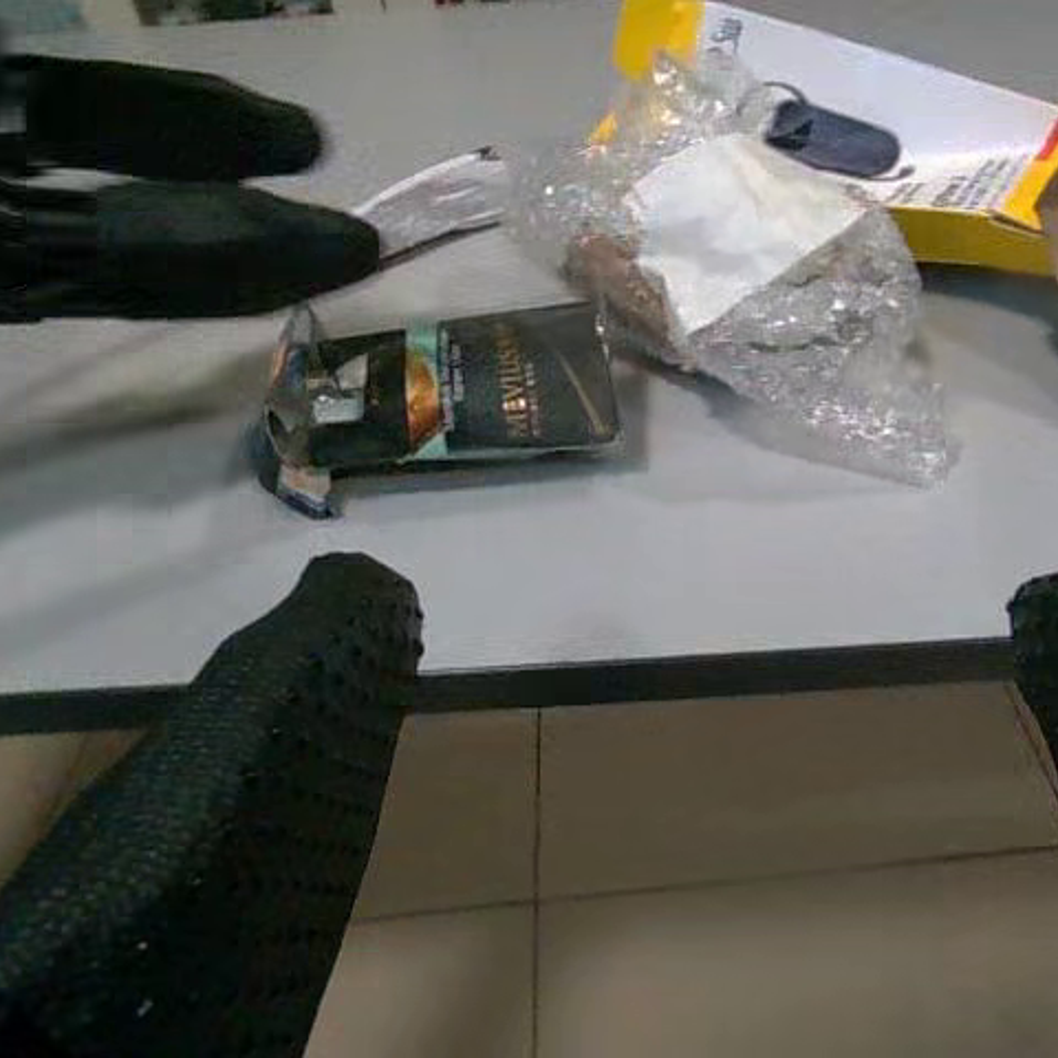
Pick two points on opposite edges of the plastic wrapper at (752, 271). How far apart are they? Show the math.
Actual size: about 14.1 cm
Opposite edges: (611, 121), (944, 476)
Apparent size = sqrt((944 - 611)^2 + (476 - 121)^2) = 487 px
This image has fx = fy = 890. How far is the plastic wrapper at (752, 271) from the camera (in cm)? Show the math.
Distance = focal length * actual size / apparent size = 890 * 14.1 / 487 = 25.8 cm
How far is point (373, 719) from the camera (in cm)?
8.6
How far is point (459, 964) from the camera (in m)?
0.822
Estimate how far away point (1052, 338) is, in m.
0.288
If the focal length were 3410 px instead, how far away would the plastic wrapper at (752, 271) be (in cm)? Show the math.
Distance = focal length * actual size / apparent size = 3410 * 14.1 / 487 = 98.7 cm
